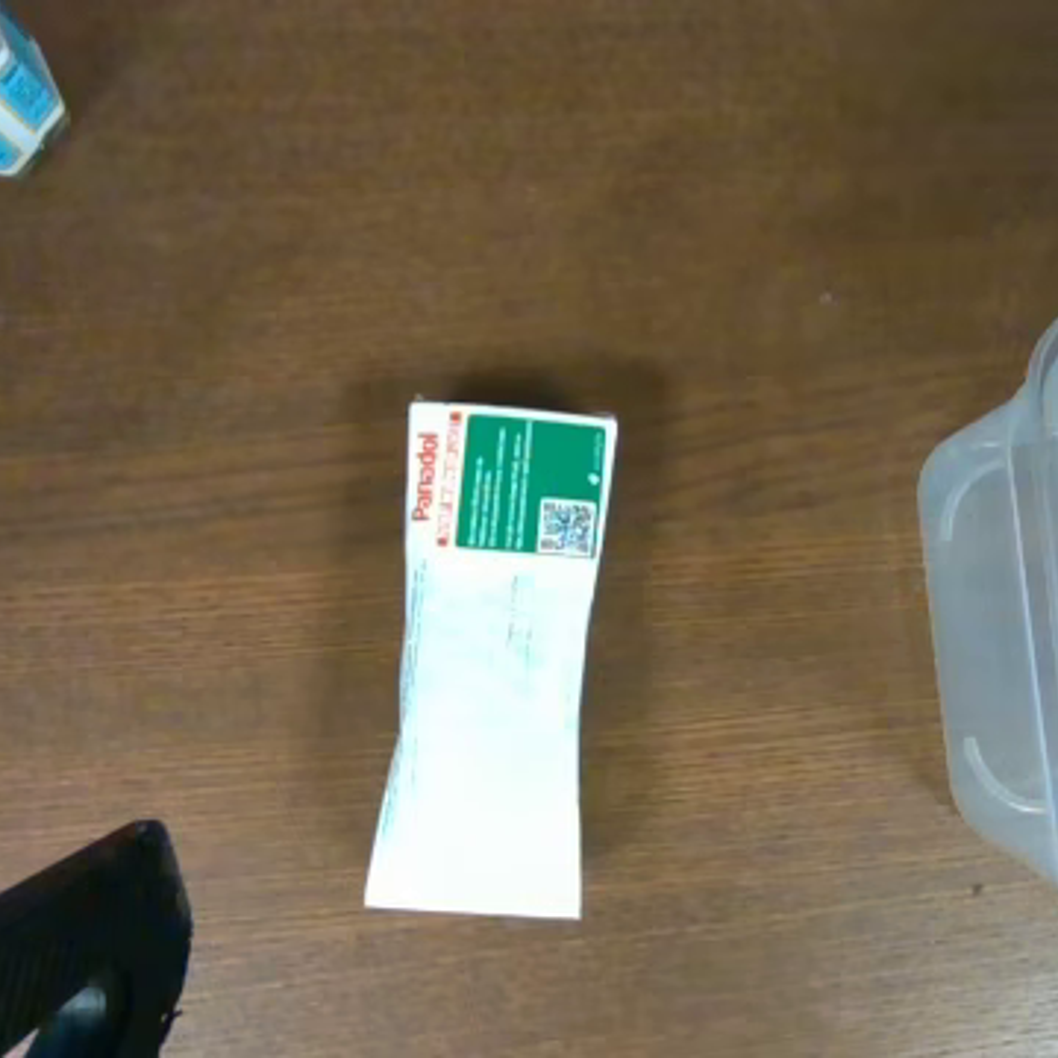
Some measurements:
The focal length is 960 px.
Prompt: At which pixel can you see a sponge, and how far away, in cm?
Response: I can't answer that: there isn't a sponge in the photo.

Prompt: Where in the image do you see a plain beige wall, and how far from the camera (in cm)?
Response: I can't see the plain beige wall here.

